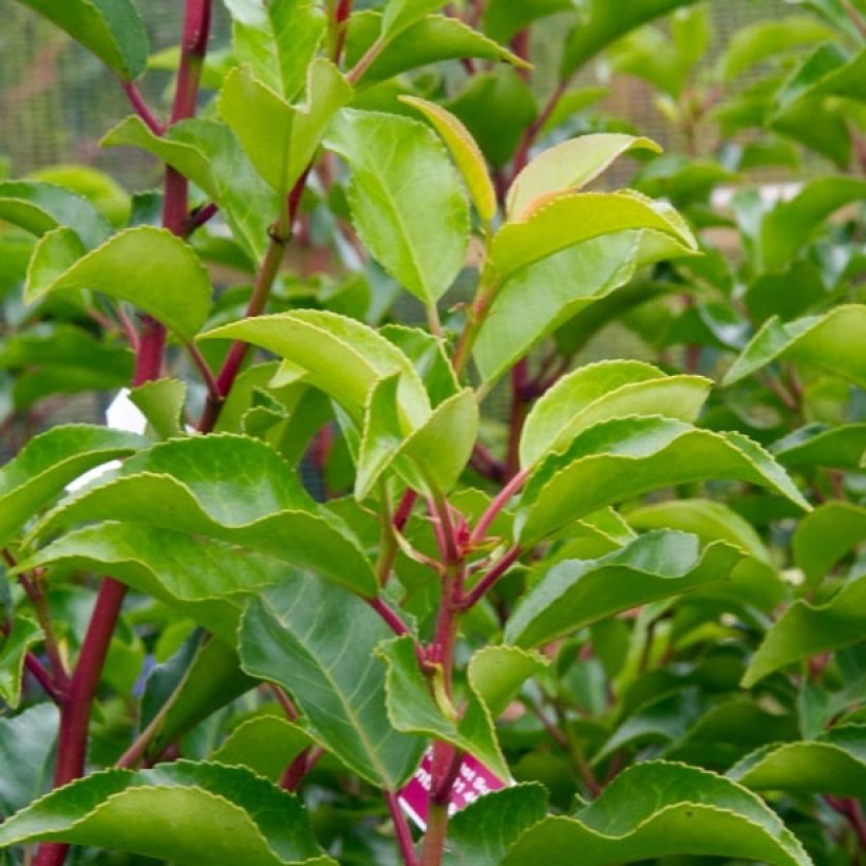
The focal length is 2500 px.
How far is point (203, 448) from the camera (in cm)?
63.4
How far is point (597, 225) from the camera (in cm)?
63.1
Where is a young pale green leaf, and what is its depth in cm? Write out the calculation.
Position in the image: (640, 469)
Edge pixels: (524, 490), (763, 450)
Size in the image = sqrt((763 - 524)^2 + (490 - 450)^2) = 242 px
True size ≈ 6.0 cm
Distance from the camera = focal length * true size / size in the image = 2500 * 6.0 / 242 = 62.0 cm
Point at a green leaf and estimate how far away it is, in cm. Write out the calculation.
Position in the image: (211, 516)
Edge pixels: (50, 513), (357, 542)
Size in the image = sqrt((357 - 50)^2 + (542 - 513)^2) = 308 px
True size ≈ 7.8 cm
Distance from the camera = focal length * true size / size in the image = 2500 * 7.8 / 308 = 63.3 cm
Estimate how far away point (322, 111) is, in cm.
68.0
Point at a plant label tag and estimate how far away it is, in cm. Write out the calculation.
Position in the image: (459, 791)
Edge pixels: (398, 799), (496, 775)
Size in the image = sqrt((496 - 398)^2 + (799 - 775)^2) = 101 px
True size ≈ 2.8 cm
Distance from the camera = focal length * true size / size in the image = 2500 * 2.8 / 101 = 69.3 cm
